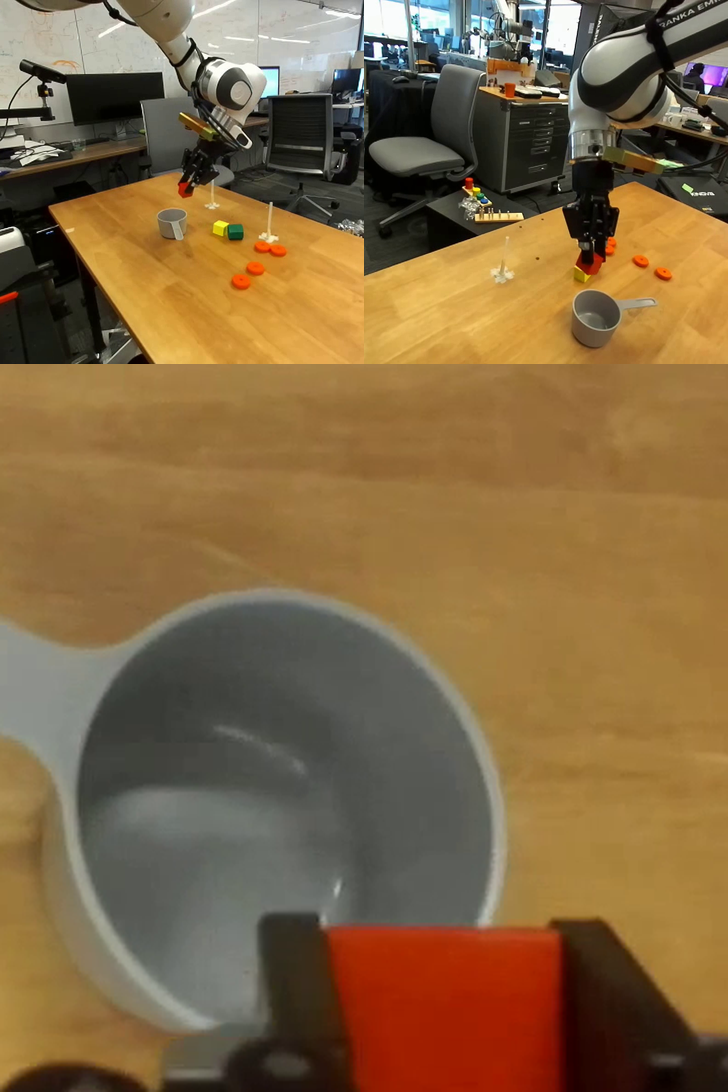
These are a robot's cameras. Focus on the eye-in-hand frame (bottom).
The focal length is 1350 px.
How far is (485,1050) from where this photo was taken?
16.0 cm

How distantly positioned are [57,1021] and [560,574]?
172mm

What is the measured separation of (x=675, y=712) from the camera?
36.2 cm

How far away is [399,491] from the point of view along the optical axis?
0.345 m

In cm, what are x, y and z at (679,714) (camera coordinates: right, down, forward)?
(8.0, -0.3, 36.2)

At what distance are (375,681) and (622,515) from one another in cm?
12.4

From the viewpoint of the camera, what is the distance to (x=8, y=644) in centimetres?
23.2

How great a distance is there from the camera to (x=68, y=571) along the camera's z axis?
30.4 cm

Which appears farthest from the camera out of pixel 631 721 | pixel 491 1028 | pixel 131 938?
pixel 631 721

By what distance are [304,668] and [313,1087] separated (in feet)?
0.537

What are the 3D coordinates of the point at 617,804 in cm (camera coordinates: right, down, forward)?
(6.2, 2.0, 34.8)

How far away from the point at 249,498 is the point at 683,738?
127mm

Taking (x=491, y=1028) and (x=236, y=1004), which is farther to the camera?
(x=236, y=1004)

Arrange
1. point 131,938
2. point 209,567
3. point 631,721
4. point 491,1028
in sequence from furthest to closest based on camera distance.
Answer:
point 631,721
point 209,567
point 131,938
point 491,1028

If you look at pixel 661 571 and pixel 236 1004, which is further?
pixel 661 571

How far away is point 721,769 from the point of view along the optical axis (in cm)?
36.3

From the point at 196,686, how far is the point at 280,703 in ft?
0.071

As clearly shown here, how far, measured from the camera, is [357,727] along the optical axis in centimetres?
29.0

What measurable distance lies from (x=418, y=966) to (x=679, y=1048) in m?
0.035

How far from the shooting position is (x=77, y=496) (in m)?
0.310

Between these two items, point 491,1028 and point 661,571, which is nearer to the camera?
point 491,1028

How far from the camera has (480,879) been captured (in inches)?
10.41

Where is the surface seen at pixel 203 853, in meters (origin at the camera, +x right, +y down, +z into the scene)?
(-0.036, 0.028, 0.298)
